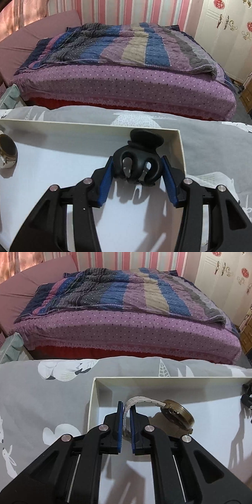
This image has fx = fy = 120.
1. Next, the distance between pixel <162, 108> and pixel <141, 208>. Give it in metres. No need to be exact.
roughly 0.79 meters
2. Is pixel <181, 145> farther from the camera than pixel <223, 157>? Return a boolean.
false
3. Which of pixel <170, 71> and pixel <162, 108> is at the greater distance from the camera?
pixel <162, 108>
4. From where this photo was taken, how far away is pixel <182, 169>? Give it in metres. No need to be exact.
roughly 0.10 meters
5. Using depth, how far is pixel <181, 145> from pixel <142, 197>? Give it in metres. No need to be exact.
roughly 0.07 meters
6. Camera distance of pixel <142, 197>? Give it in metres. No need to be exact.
roughly 0.11 meters
